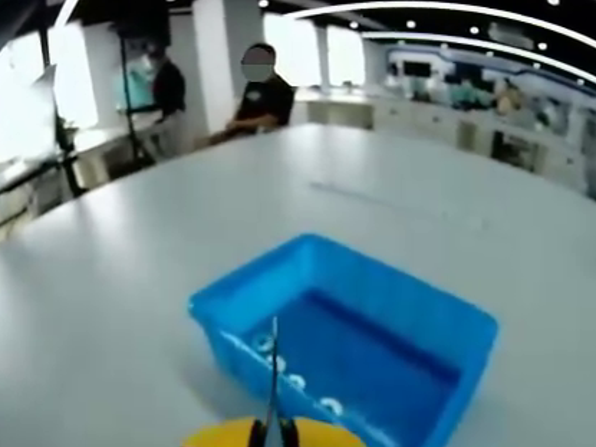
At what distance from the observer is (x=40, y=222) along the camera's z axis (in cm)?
49.2

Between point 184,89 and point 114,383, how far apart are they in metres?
2.666

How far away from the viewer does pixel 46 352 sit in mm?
194

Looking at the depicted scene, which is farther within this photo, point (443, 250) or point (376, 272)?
point (443, 250)

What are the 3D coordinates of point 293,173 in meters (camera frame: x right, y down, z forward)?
(-0.008, -0.099, 0.593)

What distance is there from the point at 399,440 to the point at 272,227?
293 millimetres

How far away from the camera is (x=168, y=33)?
4.585ft

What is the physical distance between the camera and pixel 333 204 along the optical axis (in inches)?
17.72

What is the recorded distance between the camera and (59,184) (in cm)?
145.2

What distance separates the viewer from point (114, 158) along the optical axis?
2.274 meters

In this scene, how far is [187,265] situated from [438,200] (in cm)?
39.5

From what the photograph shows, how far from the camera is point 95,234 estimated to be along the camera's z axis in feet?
1.328

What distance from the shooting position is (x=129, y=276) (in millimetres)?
303

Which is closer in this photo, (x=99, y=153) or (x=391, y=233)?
(x=391, y=233)

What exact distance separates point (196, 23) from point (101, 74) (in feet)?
4.689

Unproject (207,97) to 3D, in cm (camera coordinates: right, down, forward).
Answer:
(-120.5, -179.9, 387.1)

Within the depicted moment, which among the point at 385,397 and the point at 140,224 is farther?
the point at 140,224
